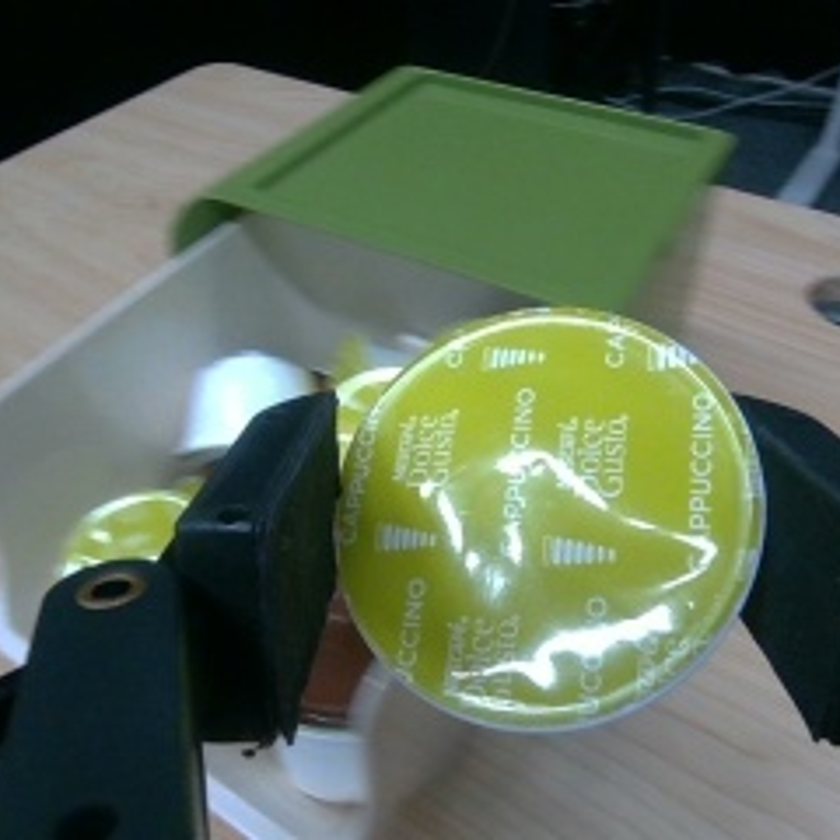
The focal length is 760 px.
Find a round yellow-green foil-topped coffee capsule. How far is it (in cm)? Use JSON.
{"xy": [551, 502], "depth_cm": 8.4}
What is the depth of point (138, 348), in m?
0.237
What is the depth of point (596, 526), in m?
0.083
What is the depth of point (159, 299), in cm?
23.8
